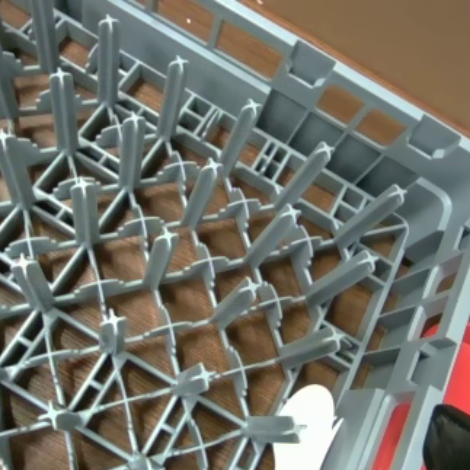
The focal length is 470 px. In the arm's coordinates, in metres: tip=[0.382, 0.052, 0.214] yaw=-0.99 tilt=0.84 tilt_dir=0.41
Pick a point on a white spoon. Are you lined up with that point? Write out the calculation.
White spoon: pixel (310, 406)
Where the gripper would land if lowered straight down: (132, 442)
Error right in the picture ≈ 0.112 m
Error up in the picture ≈ 0.022 m
Picture right, in the arm's axes = (cos(yaw), sin(yaw)) = (cos(-0.99), sin(-0.99)) = (0.549, -0.836)
Picture up, in the arm's axes = (-sin(yaw), cos(yaw)) = (0.836, 0.549)
Move = error right * picture right + error up * picture up = 0.112 * (0.549, -0.836) + 0.022 * (0.836, 0.549) = (0.080, -0.082) m
Goal = tip + move = (0.382, 0.052) + (0.080, -0.082) = (0.462, -0.030) m
Distance to move = sqrt(0.080^2 + (-0.082)^2) = 0.115 m
Lined up (within 0.02 m)? 0.115 >= 0.02, so no
